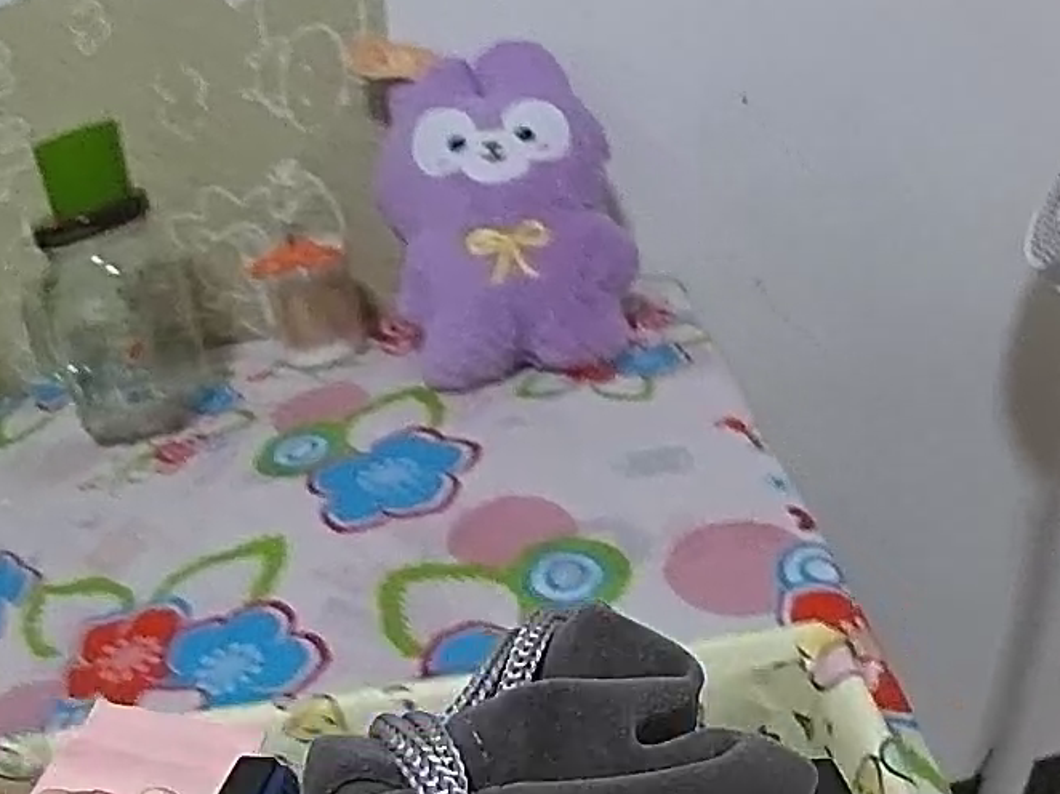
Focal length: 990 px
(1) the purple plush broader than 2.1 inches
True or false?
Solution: True
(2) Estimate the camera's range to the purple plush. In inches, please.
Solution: 20.6 inches
